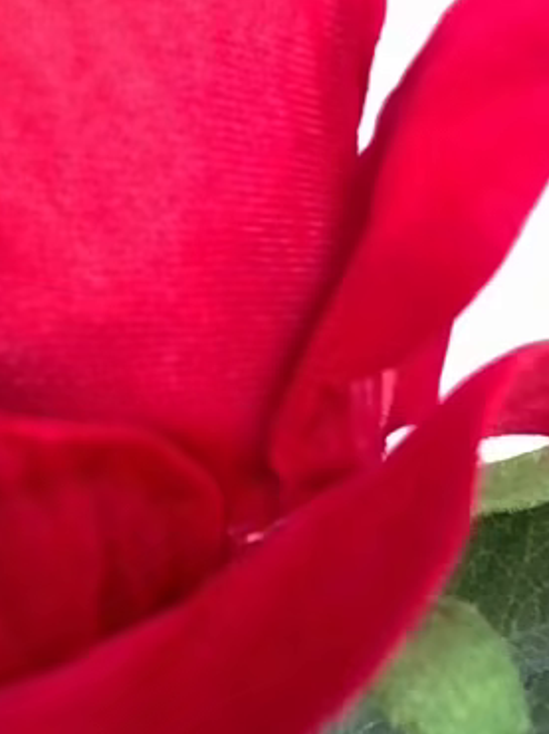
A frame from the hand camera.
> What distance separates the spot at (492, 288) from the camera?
12.2 inches
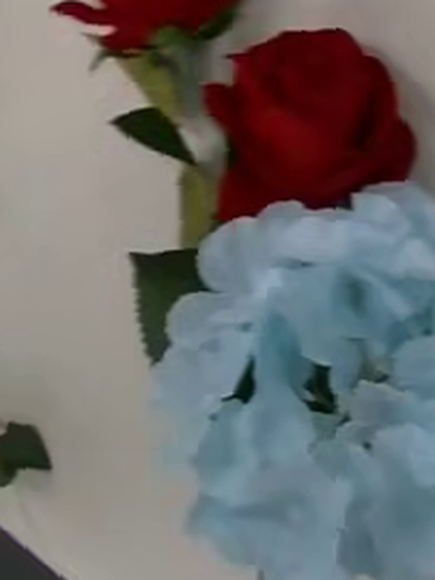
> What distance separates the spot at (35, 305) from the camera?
24.7 inches
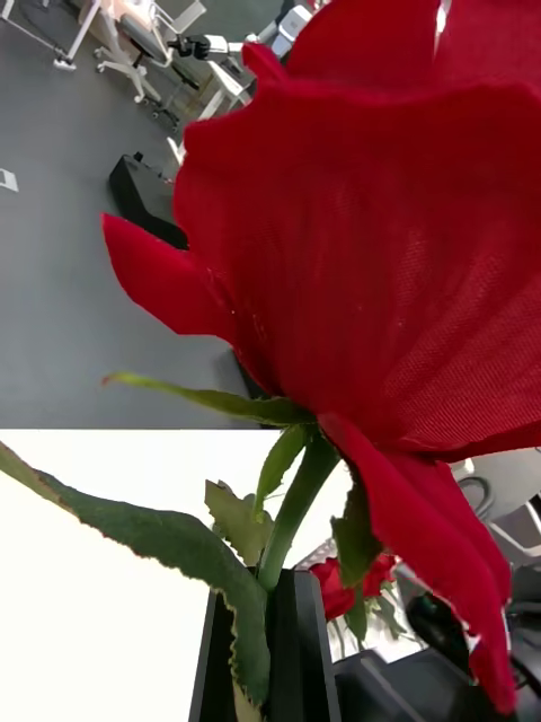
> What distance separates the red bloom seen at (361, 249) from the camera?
3.0 inches
